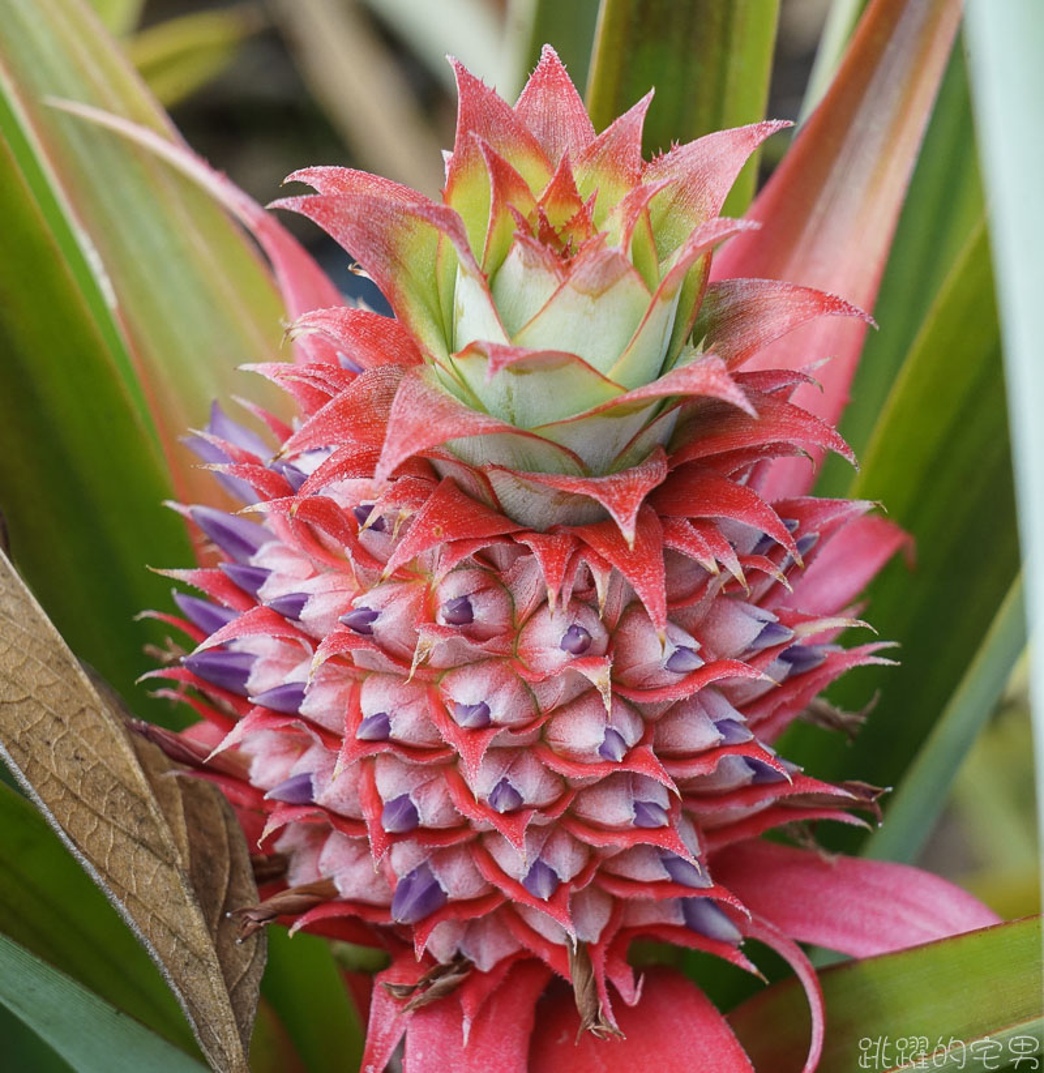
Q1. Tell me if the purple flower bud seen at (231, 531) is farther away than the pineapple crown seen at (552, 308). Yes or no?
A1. Yes.

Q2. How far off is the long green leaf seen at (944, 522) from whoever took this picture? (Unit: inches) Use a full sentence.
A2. The long green leaf seen at (944, 522) sits 9.6 inches from the camera.

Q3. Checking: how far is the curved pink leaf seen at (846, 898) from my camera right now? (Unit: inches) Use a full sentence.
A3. The z-distance from the camera to the curved pink leaf seen at (846, 898) is 8.4 inches.

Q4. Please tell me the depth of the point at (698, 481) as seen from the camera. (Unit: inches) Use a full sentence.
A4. The estimated depth of the point at (698, 481) from the camera is 7.3 inches.

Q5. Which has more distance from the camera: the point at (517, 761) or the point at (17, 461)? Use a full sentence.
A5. Comparing the point at (17, 461) with the point at (517, 761), the object at greater depth is the point at (17, 461).

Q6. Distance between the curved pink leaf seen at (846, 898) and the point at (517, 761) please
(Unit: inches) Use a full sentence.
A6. The point at (517, 761) lies at a distance from the curved pink leaf seen at (846, 898) of about 2.0 inches.

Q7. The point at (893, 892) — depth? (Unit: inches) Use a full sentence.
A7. Judging by eye, the point at (893, 892) is 8.4 inches from the camera.

